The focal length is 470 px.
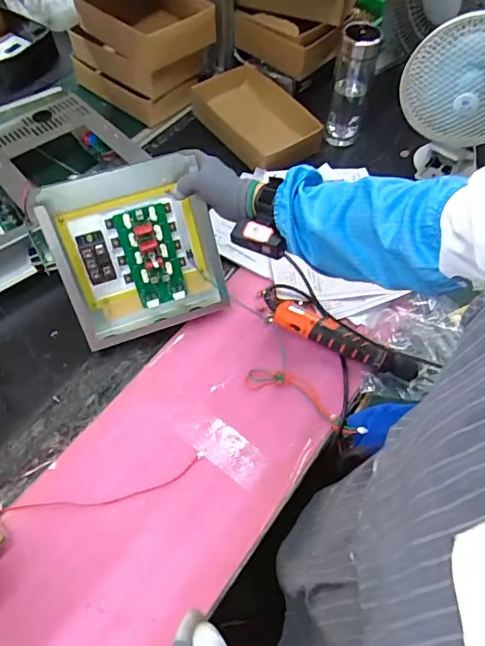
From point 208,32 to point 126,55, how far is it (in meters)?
0.170

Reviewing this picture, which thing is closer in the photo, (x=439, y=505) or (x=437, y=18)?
(x=439, y=505)

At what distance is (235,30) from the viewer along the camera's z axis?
1.011m

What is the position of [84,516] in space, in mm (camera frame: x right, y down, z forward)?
(-206, 252, 615)

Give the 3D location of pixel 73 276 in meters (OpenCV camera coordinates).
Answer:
(-0.255, -0.070, 0.715)

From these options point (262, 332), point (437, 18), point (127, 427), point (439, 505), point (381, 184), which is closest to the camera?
point (439, 505)

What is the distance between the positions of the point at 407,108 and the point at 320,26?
0.980ft

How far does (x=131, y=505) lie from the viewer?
0.627 m

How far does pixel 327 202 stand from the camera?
1.784ft

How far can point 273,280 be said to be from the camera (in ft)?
2.655

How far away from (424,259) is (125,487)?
1.549 ft

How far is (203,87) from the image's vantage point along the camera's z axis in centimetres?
98.7

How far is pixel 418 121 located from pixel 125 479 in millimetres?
749

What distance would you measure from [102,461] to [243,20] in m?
0.898

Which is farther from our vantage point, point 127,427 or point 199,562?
point 127,427

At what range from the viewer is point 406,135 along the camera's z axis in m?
0.996

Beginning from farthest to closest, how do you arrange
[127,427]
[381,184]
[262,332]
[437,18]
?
[437,18]
[262,332]
[127,427]
[381,184]

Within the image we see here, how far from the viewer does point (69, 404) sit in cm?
70.1

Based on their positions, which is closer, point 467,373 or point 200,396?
point 467,373

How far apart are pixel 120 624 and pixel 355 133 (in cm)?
95.6

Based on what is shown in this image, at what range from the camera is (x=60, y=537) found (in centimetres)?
60.4

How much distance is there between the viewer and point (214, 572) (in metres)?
0.594

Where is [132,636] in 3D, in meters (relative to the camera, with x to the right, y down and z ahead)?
(-0.128, 0.365, 0.552)
